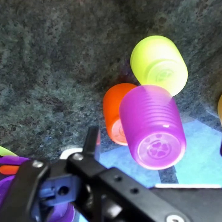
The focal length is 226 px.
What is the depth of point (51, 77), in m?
0.363
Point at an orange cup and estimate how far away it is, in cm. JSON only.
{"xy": [114, 105], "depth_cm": 32.8}
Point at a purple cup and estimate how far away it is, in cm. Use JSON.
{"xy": [151, 114], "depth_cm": 23.1}
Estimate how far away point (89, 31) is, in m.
0.332
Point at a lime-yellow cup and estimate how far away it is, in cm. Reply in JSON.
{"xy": [157, 58], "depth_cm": 27.7}
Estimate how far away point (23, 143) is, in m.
0.422
